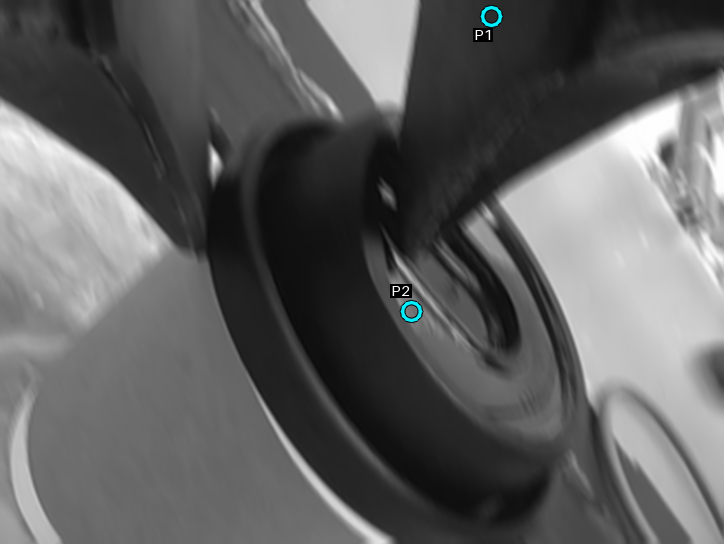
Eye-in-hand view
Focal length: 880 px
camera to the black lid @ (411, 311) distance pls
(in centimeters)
14.0 centimetres
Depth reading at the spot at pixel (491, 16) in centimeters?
9.1 centimetres
